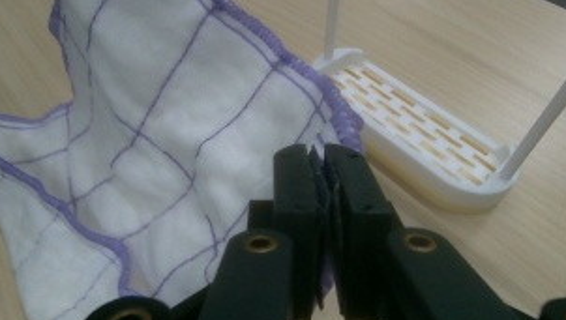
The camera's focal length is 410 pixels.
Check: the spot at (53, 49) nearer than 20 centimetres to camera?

no

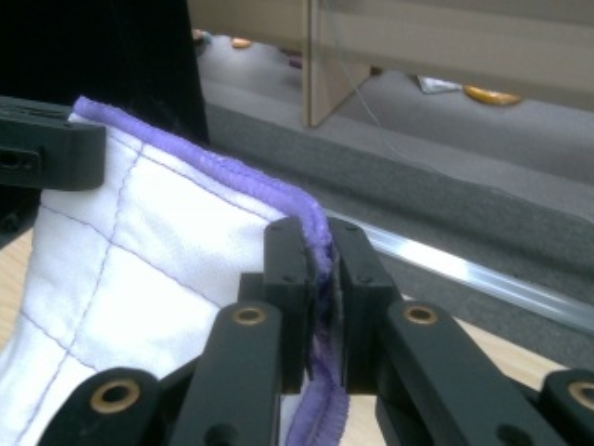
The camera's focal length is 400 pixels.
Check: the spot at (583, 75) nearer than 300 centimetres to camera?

yes

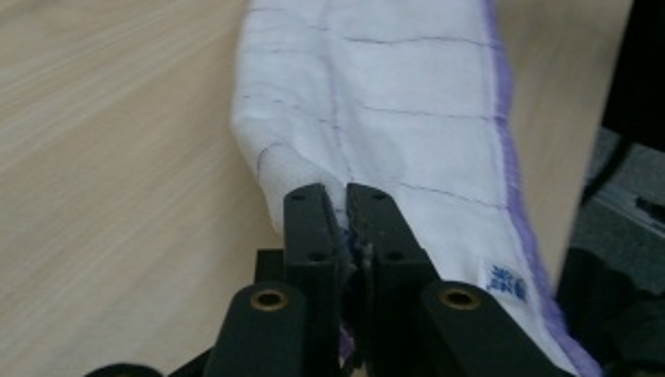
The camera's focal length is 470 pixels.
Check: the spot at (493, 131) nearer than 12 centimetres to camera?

no

